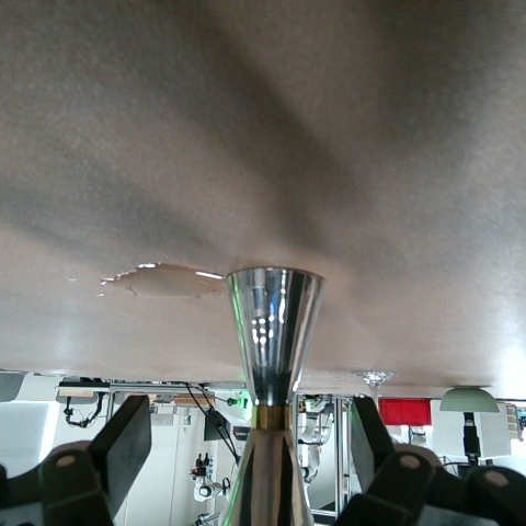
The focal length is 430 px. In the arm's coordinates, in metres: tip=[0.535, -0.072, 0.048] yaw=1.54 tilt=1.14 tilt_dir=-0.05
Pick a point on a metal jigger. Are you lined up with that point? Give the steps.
Metal jigger: pixel (274, 330)
Going straight down, the gripper lands at: (250, 393)
Error right in the image ≈ 0.009 m
Error up in the image ≈ 0.017 m
Image right, in the arm's axes = (cos(yaw), sin(yaw)) = (cos(1.54), sin(1.54)) = (0.031, 1.000)
Image up, in the arm's axes = (-sin(yaw), cos(yaw)) = (-1.000, 0.031)
Move = error right × image right + error up × image up = 0.009 × (0.031, 1.000) + 0.017 × (-1.000, 0.031) = (-0.017, 0.010) m
Goal = tip + move = (0.535, -0.072) + (-0.017, 0.010) = (0.518, -0.062) m
Length of the move = √((-0.017)² + 0.010²) = 0.01972 m
Lined up (within 0.02 m)? 0.01972 < 0.02, so yes
